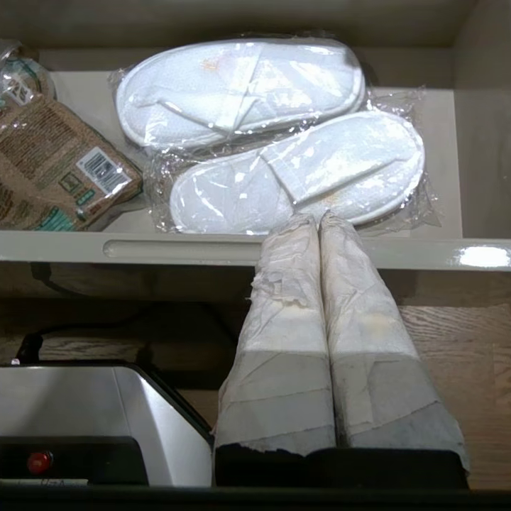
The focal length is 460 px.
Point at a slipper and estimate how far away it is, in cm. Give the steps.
Position in the image: (213, 91)
Endpoints: (118, 111), (358, 63)
Span in pixels = √((358 − 118)² + (111 − 63)²) = 245 px
True span ≈ 26.5 cm
Distance from the camera = focal length × true span ÷ span in pixels = 460 × 26.5 ÷ 245 = 49.8 cm
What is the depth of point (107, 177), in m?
0.47
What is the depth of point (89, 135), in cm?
47.8
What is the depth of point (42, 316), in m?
0.88
